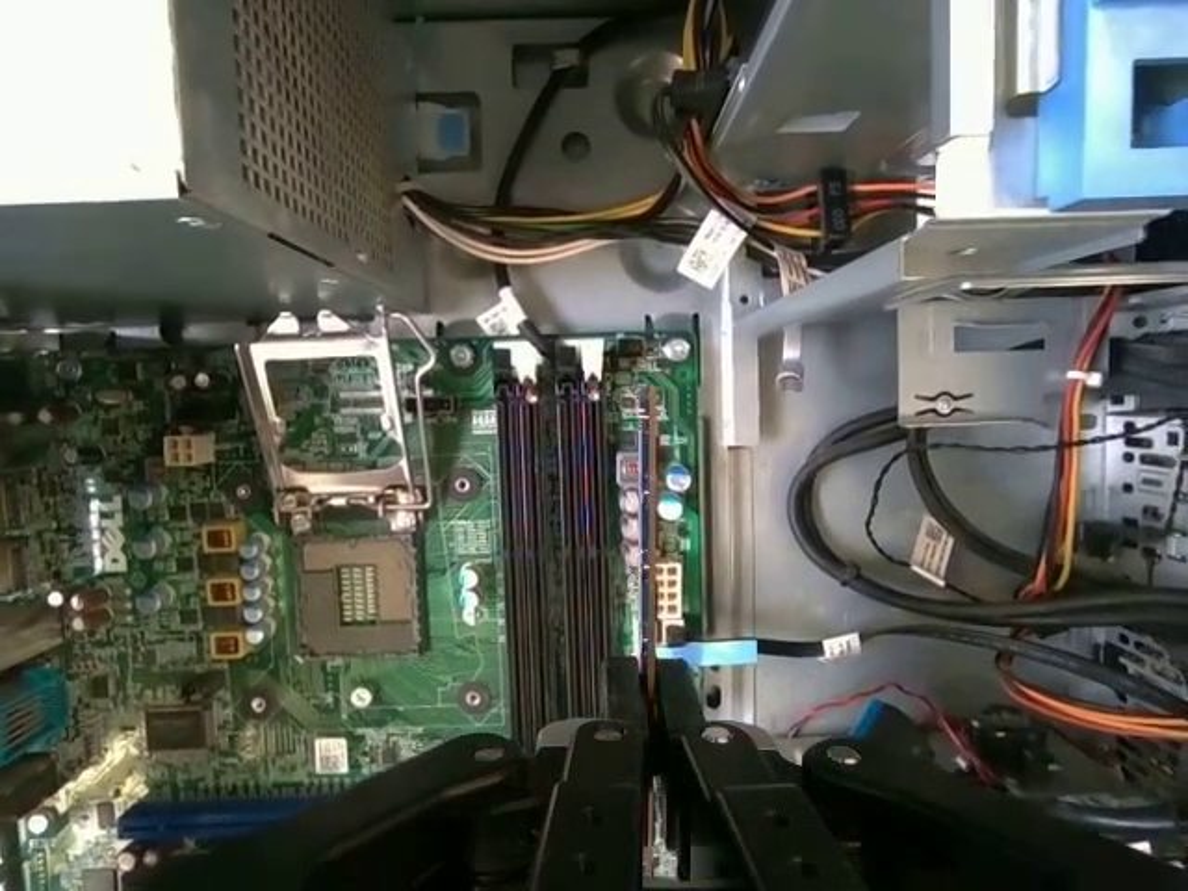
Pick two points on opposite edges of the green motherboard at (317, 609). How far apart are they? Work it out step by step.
True size ≈ 22.1 cm
Edges: (62, 614), (700, 604)
Size in pixels = √((700 − 62)² + (614 − 604)²) = 638 px
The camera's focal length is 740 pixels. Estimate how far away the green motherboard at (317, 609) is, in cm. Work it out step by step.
Depth = focal length × true size / size in pixels = 740 × 22.1 / 638 = 25.6 cm
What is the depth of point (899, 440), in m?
0.264
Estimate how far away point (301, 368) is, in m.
0.245
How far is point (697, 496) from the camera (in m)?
0.250
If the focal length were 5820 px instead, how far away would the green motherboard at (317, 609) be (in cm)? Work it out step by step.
Depth = focal length × true size / size in pixels = 5820 × 22.1 / 638 = 201.6 cm
